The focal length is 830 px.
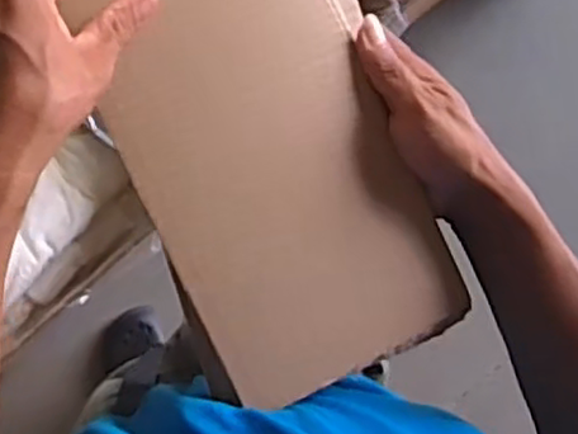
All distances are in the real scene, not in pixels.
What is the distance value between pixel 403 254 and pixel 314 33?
0.138m

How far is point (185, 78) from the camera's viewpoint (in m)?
0.450

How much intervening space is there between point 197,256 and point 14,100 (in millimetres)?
137

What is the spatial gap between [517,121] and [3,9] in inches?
50.88

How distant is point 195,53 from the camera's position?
45.1 centimetres

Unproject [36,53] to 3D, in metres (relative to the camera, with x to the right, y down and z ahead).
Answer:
(-0.123, -0.079, 0.389)

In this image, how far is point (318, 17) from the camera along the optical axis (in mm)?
480

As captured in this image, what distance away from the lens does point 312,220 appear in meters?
0.477

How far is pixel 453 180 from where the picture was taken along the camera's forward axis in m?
0.484

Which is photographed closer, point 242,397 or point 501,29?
point 242,397

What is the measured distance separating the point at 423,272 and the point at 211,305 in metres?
0.127

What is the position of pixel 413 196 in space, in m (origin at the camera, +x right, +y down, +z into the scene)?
(0.072, -0.013, 0.496)

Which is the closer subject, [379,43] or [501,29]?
[379,43]

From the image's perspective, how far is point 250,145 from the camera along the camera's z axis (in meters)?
0.461

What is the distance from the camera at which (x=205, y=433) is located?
43.2 centimetres

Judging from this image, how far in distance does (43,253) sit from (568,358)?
2.619 feet

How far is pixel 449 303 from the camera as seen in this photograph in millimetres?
505

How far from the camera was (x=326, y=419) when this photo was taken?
0.454 meters

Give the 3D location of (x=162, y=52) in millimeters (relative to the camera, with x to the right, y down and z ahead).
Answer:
(-70, -91, 448)

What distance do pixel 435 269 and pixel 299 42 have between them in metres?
0.155
